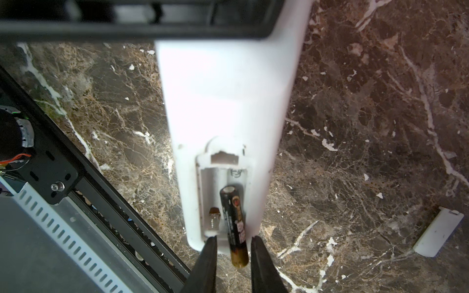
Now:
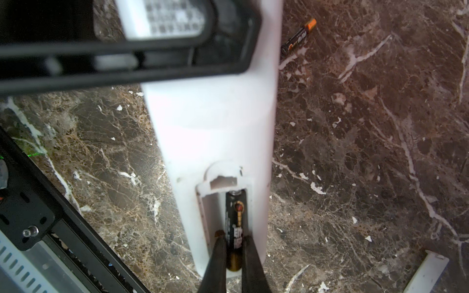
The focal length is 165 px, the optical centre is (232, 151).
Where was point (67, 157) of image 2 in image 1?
[85, 118]
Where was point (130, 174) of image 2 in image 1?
[144, 133]
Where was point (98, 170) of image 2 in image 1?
[114, 129]
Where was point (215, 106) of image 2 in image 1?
moved
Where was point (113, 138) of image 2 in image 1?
[127, 98]
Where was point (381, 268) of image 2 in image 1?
[391, 225]
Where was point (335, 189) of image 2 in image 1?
[348, 145]
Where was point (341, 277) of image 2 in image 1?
[349, 233]
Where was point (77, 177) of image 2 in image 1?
[95, 137]
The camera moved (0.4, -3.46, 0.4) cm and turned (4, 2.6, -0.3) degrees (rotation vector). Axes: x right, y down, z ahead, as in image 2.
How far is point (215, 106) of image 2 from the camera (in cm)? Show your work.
Match in image 1: it moved, so can't triangulate
Estimated depth ≈ 5.6 cm
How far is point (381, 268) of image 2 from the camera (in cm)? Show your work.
Match in image 1: (391, 225)
Lens distortion: small, but non-square pixels can throw off triangulation
Estimated depth ≈ 20.4 cm
